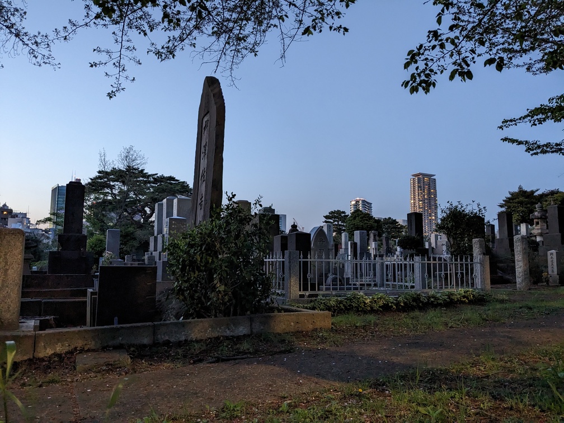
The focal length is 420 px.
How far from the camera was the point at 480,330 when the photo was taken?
20.4 ft

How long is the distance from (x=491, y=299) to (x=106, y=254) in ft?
47.3

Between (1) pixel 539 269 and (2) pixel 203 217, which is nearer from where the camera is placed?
(2) pixel 203 217

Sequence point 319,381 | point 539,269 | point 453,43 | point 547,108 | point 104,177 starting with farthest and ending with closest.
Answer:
1. point 104,177
2. point 539,269
3. point 547,108
4. point 453,43
5. point 319,381

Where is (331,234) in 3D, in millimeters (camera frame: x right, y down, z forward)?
(2793, 1278, 23828)

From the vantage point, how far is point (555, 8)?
5152mm

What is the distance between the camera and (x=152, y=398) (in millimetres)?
3176

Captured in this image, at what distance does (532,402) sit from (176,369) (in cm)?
297

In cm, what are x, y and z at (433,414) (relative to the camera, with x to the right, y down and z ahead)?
(93, 124, 258)

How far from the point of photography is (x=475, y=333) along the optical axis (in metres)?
6.02

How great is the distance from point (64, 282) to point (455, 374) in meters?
9.66

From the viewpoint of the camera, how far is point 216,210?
5.99m

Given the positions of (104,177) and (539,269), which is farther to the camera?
(104,177)

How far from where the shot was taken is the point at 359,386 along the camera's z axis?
3.31m

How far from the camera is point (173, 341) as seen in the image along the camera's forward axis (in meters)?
5.03

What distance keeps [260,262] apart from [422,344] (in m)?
2.33

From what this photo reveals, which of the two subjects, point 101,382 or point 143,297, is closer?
point 101,382

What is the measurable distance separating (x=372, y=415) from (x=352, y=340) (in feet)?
9.23

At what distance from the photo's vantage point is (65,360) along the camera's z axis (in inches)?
167

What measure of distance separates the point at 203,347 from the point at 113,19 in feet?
13.0

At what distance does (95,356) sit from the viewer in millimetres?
4285

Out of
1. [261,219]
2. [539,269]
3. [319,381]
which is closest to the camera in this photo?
[319,381]

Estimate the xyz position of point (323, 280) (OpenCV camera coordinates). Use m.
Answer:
(1.05, 1.76, 10.74)
